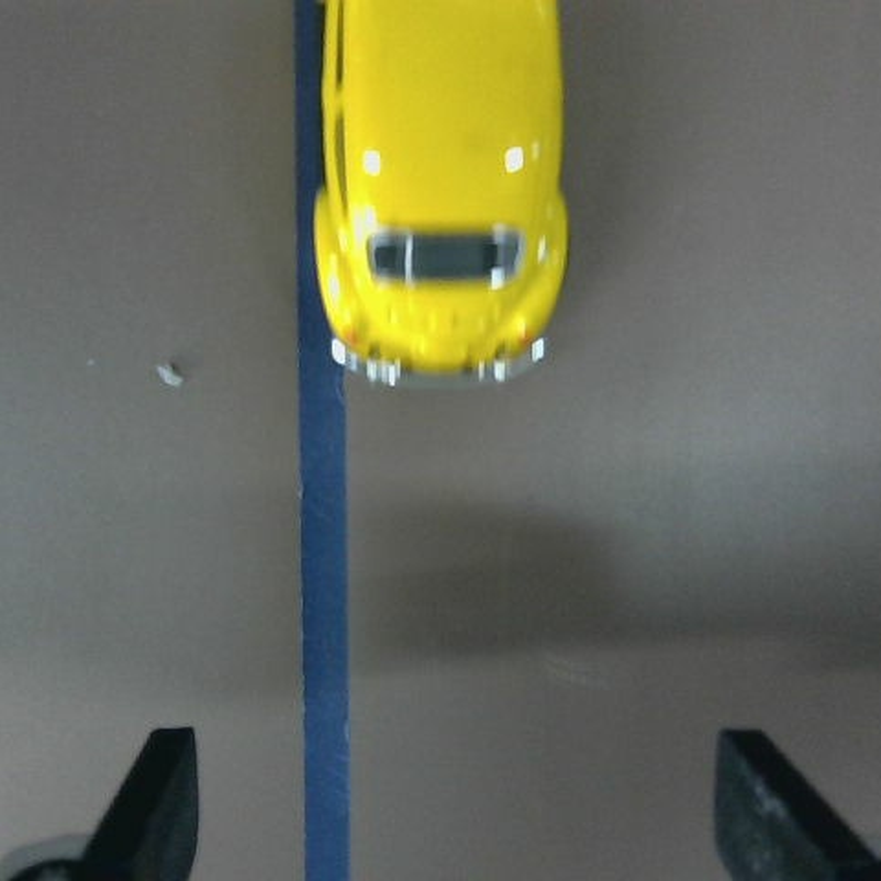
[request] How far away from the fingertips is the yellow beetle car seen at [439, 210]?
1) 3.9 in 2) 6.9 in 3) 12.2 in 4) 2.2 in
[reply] 1
